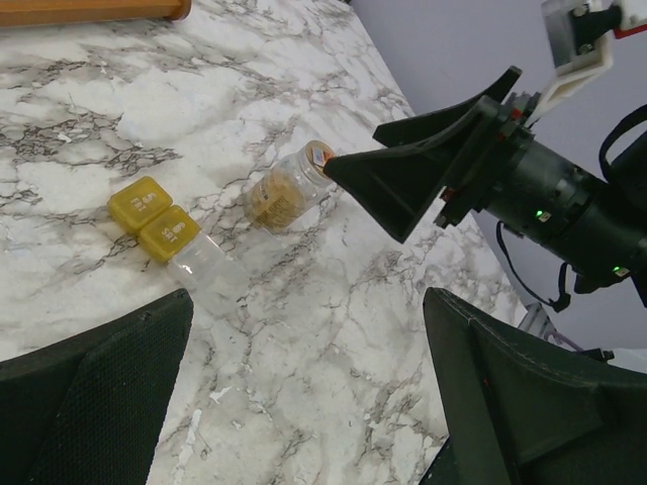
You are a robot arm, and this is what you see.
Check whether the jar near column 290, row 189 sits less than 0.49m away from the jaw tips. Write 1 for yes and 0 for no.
1
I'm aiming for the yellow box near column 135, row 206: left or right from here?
left
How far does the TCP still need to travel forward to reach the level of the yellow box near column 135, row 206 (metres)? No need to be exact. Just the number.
0.12
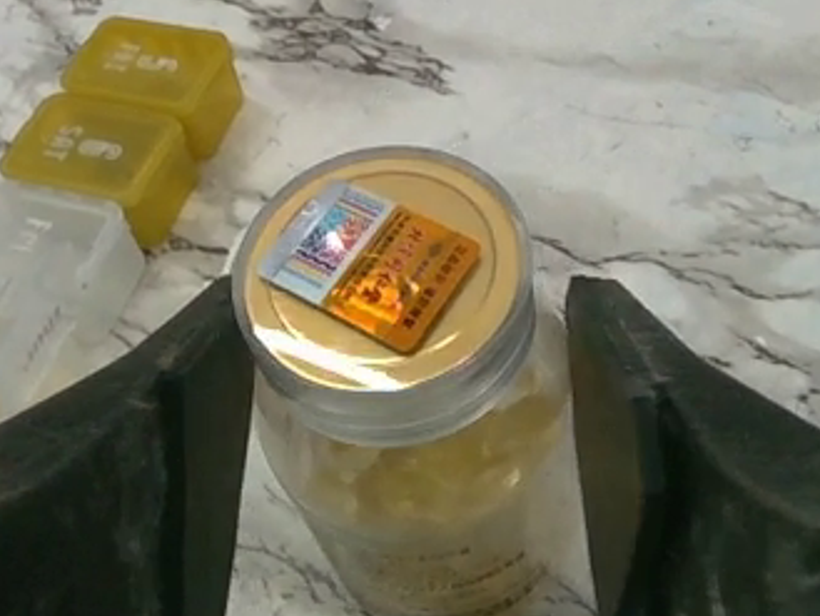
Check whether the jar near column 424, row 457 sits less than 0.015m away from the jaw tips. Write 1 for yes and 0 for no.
0
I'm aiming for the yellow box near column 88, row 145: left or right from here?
left
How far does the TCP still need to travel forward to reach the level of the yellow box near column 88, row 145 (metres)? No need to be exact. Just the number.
0.08
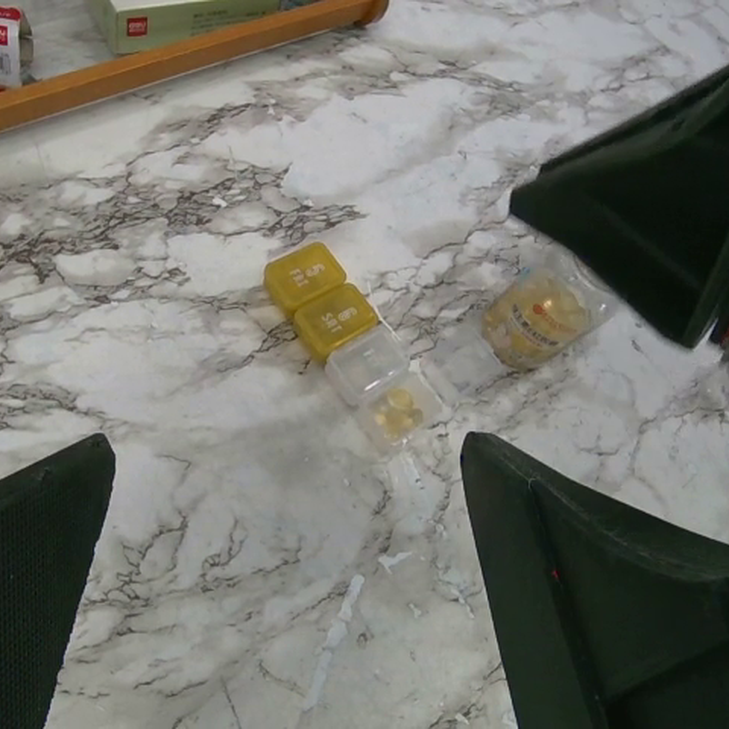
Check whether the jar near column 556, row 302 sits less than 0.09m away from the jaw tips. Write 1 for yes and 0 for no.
0
